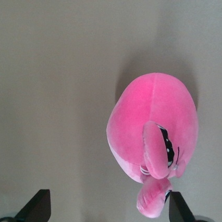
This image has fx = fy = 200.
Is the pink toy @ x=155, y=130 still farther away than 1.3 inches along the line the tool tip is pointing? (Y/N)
Y

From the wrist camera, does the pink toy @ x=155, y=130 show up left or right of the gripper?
Horizontally, the pink toy @ x=155, y=130 is offset from the gripper to the right.

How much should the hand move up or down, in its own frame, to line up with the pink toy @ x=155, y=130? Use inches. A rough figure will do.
For the arm to point straight at the pink toy @ x=155, y=130, its up/down shift in the gripper's own frame is 2 inches up.

